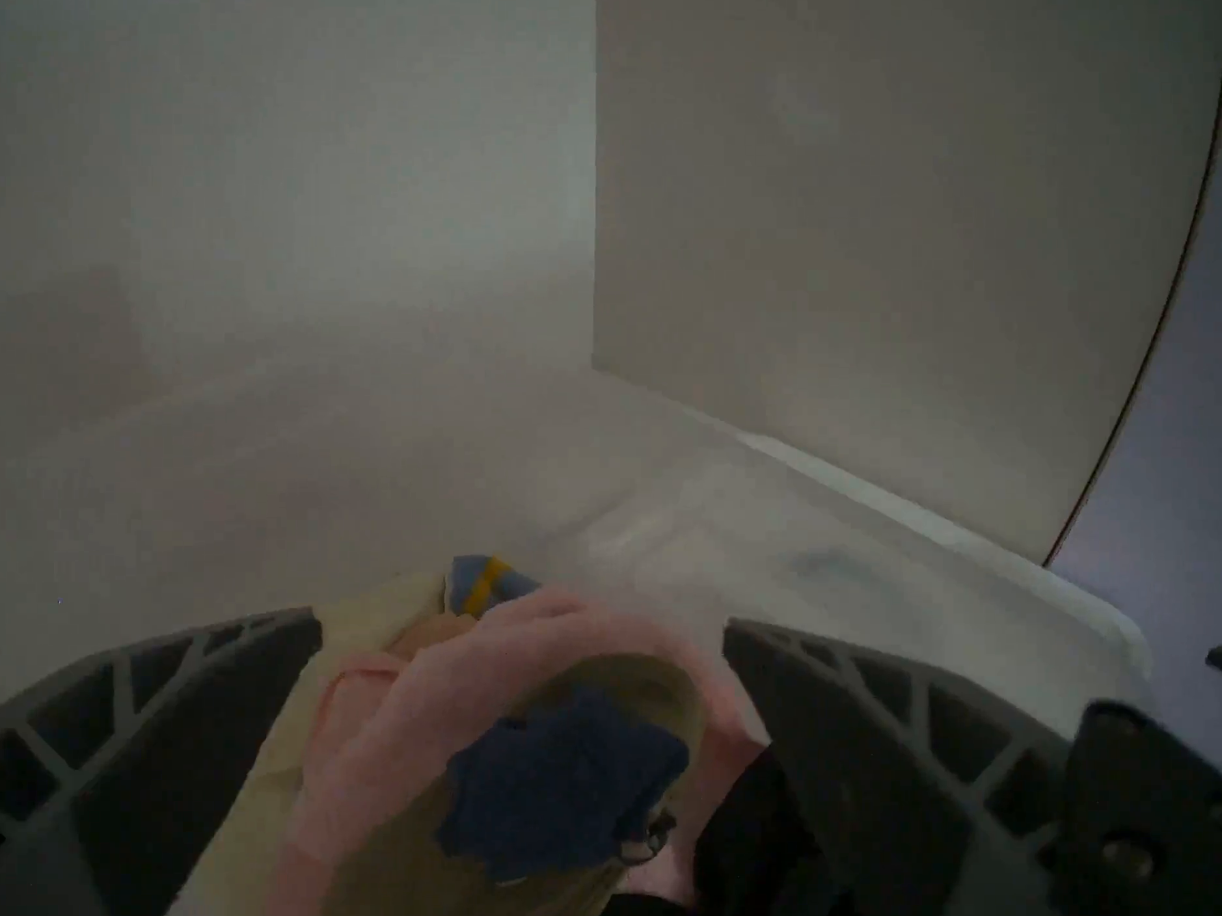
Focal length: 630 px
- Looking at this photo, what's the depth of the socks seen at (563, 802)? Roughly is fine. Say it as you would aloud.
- Two hundred fifteen millimetres
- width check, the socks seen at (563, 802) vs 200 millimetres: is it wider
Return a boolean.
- False
